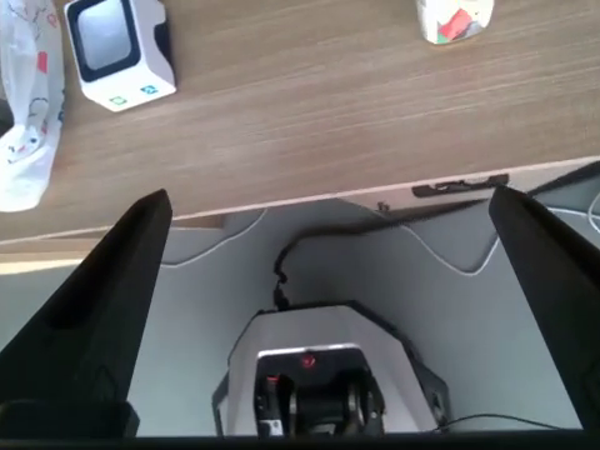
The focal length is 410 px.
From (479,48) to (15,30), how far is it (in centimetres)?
51.2

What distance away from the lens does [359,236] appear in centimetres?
110.4

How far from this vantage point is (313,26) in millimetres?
429

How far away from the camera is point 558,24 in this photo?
1.164 feet

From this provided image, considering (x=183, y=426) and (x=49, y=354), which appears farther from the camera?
(x=183, y=426)

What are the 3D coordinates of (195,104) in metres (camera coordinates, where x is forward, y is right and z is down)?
(0.469, -0.120, -0.139)

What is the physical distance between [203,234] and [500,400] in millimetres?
913

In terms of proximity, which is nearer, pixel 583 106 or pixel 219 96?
pixel 583 106

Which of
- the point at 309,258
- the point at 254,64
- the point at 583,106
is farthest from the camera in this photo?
the point at 309,258

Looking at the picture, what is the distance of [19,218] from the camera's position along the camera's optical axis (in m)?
0.547

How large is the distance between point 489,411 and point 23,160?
1.057 metres

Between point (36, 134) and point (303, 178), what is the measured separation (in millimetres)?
336

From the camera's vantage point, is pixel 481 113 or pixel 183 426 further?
pixel 183 426

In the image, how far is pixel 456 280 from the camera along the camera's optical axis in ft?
3.349

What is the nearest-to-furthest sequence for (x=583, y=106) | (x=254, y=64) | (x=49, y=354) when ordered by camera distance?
(x=49, y=354) < (x=583, y=106) < (x=254, y=64)

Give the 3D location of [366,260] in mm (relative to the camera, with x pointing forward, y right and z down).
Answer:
(1094, 179, 95)

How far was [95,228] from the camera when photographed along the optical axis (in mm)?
502

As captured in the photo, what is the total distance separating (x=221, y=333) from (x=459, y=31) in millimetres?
1059

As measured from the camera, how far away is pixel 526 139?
1.168 ft

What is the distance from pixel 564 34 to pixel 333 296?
2.811ft

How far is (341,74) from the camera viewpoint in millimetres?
415

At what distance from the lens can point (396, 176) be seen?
390 mm

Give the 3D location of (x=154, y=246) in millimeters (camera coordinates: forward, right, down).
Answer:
(112, -40, 6)
